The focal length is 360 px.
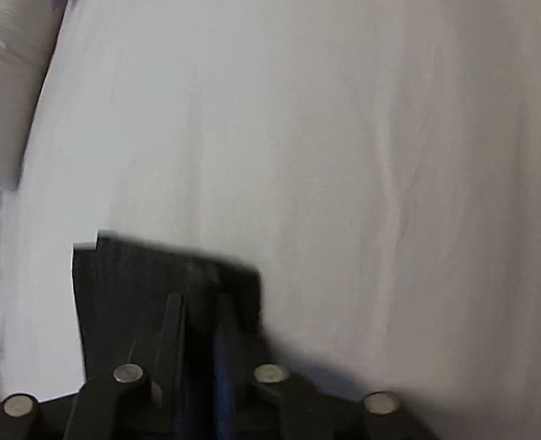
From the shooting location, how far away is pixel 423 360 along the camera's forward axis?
3.66 inches

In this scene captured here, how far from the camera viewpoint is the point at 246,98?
16.6 cm

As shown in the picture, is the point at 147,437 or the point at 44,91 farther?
the point at 44,91

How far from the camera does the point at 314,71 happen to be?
13.7cm

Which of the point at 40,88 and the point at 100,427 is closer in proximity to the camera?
the point at 100,427

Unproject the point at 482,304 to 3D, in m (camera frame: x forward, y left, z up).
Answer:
(0.084, -0.058, -0.022)

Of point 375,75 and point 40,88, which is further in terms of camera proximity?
point 40,88

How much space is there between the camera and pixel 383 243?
0.357 ft

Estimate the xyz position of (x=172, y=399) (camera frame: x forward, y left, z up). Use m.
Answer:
(0.074, 0.021, -0.042)

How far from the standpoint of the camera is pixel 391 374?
0.099 metres

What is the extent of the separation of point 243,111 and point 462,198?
0.361 feet

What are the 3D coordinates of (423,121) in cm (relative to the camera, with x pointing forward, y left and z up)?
(10.3, -4.9, 3.0)

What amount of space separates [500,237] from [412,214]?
0.029 metres

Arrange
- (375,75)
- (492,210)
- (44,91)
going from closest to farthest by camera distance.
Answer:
(492,210)
(375,75)
(44,91)

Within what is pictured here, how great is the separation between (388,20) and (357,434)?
0.129 metres

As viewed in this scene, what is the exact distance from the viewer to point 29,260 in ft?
1.895

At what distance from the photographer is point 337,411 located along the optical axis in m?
0.075

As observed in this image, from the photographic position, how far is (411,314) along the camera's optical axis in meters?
0.099

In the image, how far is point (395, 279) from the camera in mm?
104

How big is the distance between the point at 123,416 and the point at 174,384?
16 mm

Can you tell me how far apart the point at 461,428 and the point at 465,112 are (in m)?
0.089

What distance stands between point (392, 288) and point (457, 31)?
0.275 ft

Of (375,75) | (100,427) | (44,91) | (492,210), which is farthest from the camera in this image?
(44,91)
